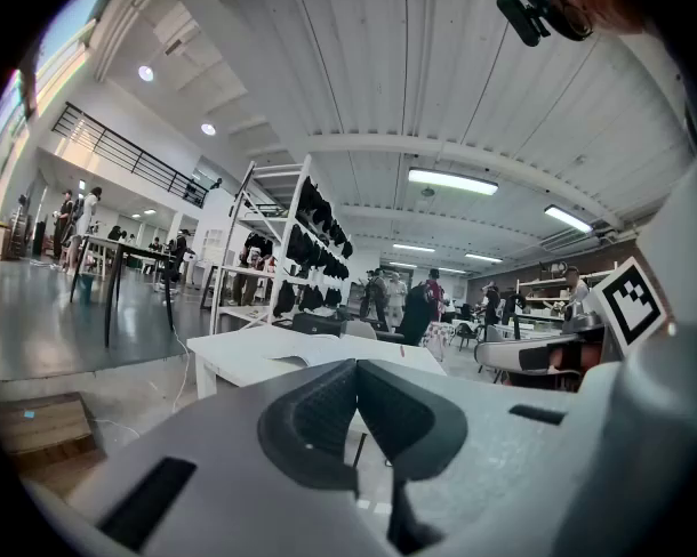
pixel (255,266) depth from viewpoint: 1.34 metres
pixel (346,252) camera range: 2.82 metres
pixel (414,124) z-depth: 1.47 metres
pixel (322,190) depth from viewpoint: 2.83 metres
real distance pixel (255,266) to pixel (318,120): 1.88 metres
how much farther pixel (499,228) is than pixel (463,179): 1.38 metres
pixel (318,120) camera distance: 1.63 metres
